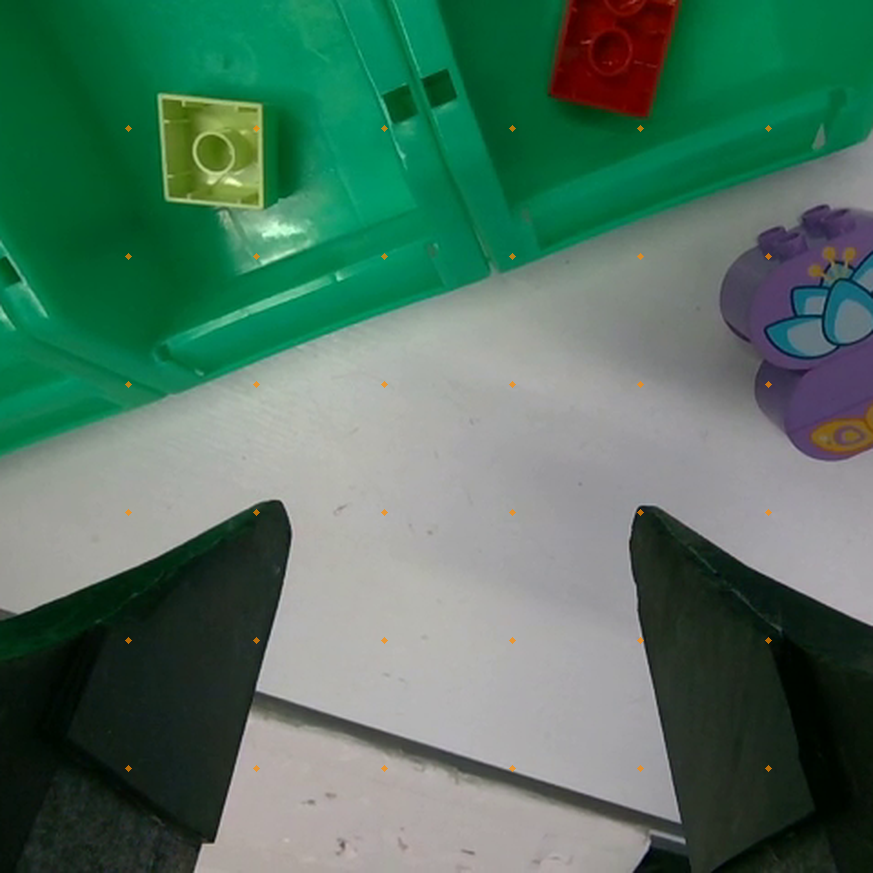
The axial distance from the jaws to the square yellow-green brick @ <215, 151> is 5.2 inches.
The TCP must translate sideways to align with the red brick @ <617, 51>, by 1.8 inches to the right.
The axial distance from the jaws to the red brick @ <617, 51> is 5.6 inches.
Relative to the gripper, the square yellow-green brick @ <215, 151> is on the left.
